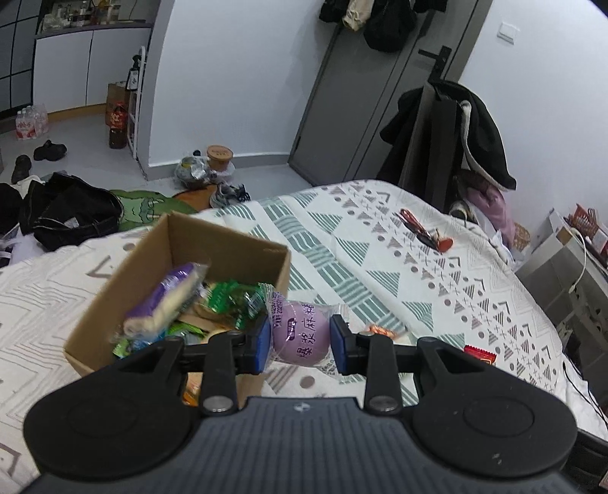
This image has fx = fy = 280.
[request] For this image, determine the depth of point 440,325. Measure in inches. Format: JSON
[reply] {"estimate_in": 16.2}
[request] For this image, determine the depth of point 423,227. Measure in inches. Format: JSON
[reply] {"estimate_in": 25.7}
[request] For this image, determine the depth of point 463,255. Measure in inches. Format: JSON
[reply] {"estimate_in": 23.9}
[request] For this image, determine the depth of point 536,236. Measure in inches. Format: JSON
[reply] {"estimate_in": 32.0}
[request] For this image, determine the depth of point 425,233. Measure in inches. Format: JSON
[reply] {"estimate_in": 23.9}
[request] For this image, determine the depth of point 106,309. Measure in inches. Format: JSON
[reply] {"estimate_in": 8.2}
